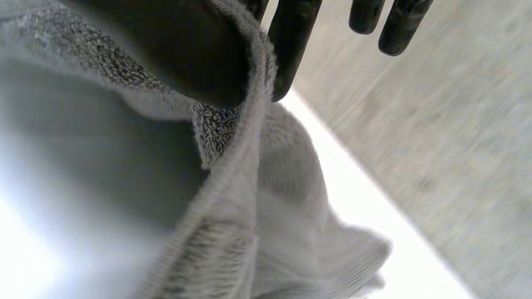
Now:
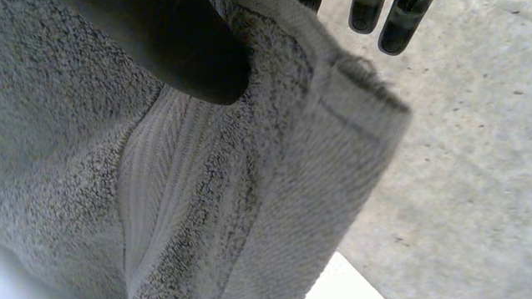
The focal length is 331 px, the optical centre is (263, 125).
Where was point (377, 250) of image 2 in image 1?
[511, 281]
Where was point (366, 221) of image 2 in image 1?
[498, 241]
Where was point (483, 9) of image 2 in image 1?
out of view
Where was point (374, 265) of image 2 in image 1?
[504, 297]
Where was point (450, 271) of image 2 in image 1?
out of view
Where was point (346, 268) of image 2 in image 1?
[466, 296]
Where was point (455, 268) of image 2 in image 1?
out of view
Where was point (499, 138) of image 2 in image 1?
out of view
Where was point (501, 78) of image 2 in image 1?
out of view
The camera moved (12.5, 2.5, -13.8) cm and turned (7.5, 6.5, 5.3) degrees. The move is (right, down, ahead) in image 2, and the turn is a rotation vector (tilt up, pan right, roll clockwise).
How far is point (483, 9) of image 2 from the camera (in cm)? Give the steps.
Match in image 1: out of view, so can't triangulate
Depth: about 61.0 cm
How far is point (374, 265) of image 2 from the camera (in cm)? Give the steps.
Match in image 1: (504, 297)
Lens distortion: small
Without the rotation = (504, 297) rotated by (-7.5, -6.5, -5.3) degrees = (482, 318)
Shift in x = 482 - 374 = 108 px
Pixels from centre = 482 - 263 = 219 px
Depth = (focal length * move right - pixels from centre * move ahead) / shift = (331 * 12.5 - 219 * (-13.8)) / 108 = (4137.5 - (-3022.2)) / 108 = 7159.7 / 108 = 66.3 cm
